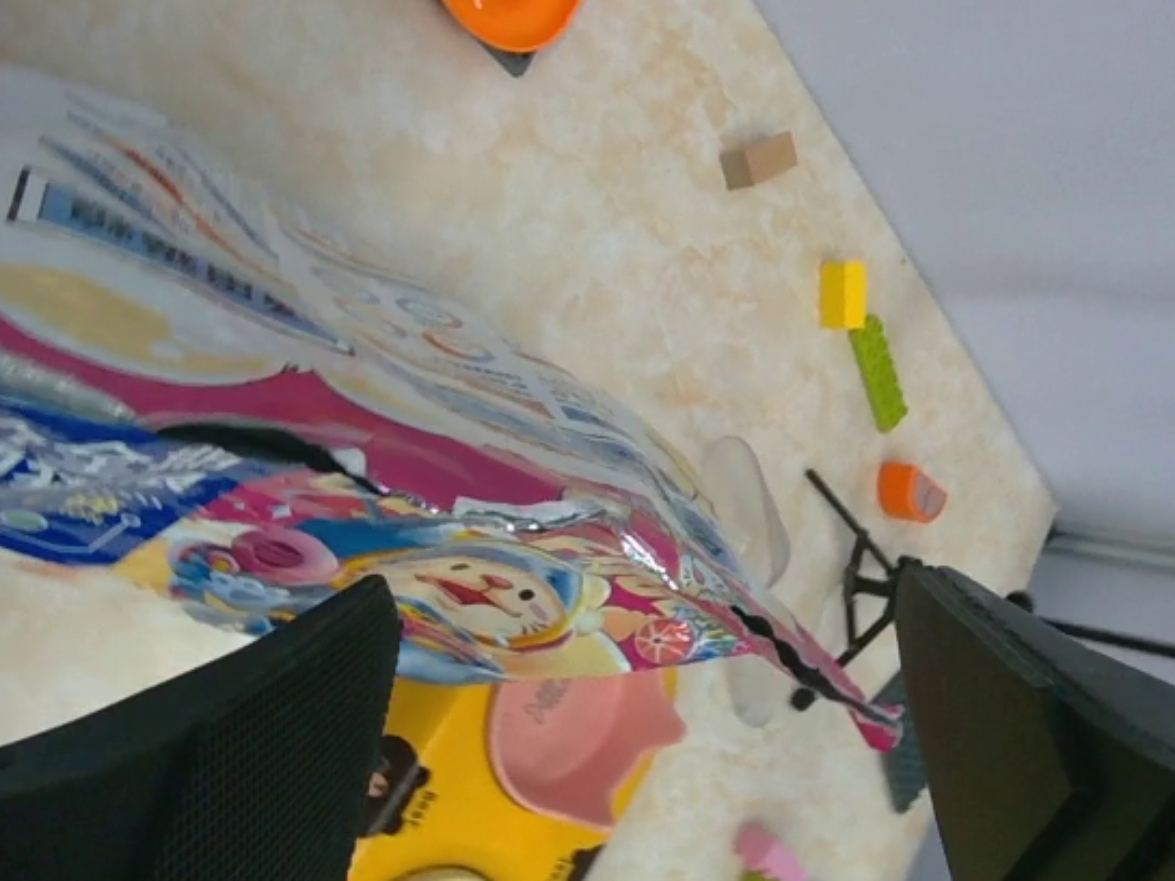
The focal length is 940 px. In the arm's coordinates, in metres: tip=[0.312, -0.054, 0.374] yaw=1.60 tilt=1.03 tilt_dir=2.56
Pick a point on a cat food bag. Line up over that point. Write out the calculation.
Cat food bag: pixel (104, 374)
Where the gripper would land: (316, 501)
Gap right in the image ≈ -0.065 m
Gap up in the image ≈ 0.033 m
Image right, in the arm's axes = (cos(yaw), sin(yaw)) = (cos(1.60), sin(1.60)) = (-0.029, 1.000)
Image up, in the arm's axes = (-sin(yaw), cos(yaw)) = (-1.000, -0.029)
Move = gap right · image right + gap up · image up = -0.065 · (-0.029, 1.000) + 0.033 · (-1.000, -0.029) = (-0.031, -0.066) m
Target = tip + move = (0.312, -0.054) + (-0.031, -0.066) = (0.281, -0.120) m
Distance to move = √((-0.031)² + (-0.066)²) = 0.073 m
Lined up already (within 0.02 m)? 0.073 ≥ 0.02, so no
